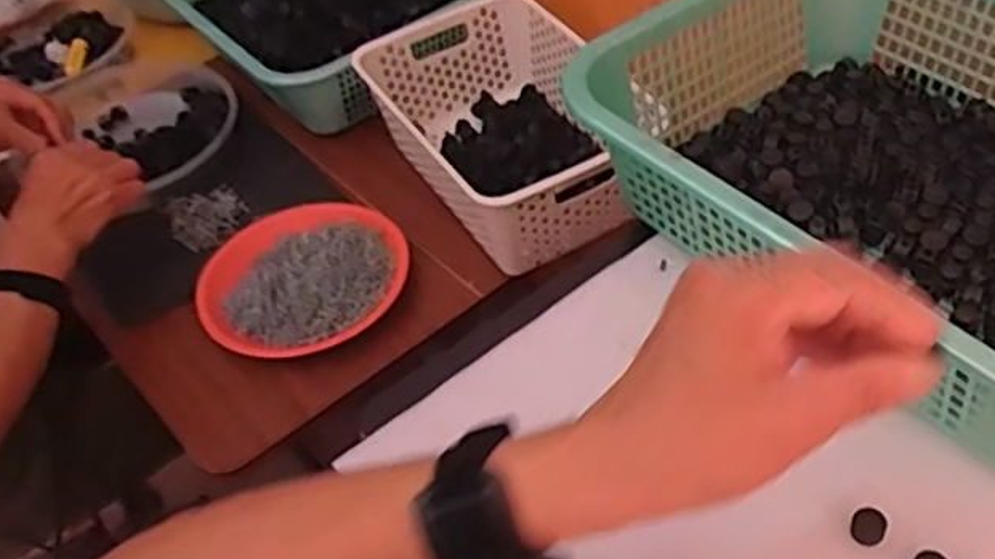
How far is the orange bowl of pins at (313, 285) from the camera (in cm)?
87.6
